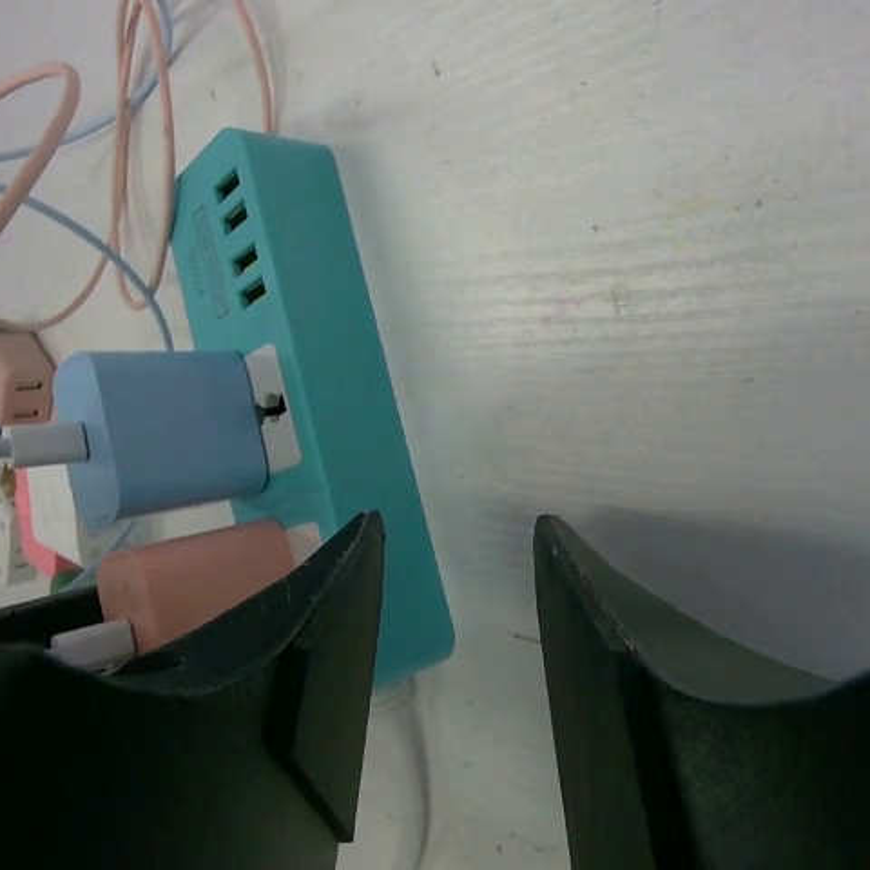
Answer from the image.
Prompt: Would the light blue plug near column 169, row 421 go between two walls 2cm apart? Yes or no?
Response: No

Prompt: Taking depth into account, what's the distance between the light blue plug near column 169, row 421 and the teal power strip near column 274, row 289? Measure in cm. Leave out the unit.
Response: 4.3

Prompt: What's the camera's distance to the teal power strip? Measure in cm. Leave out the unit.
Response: 18.7

